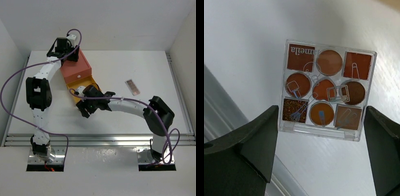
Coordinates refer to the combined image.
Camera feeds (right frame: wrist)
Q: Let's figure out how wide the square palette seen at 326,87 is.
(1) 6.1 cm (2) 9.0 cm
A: (1) 6.1 cm
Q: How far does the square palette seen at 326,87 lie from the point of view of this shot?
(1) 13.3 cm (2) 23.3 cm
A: (1) 13.3 cm
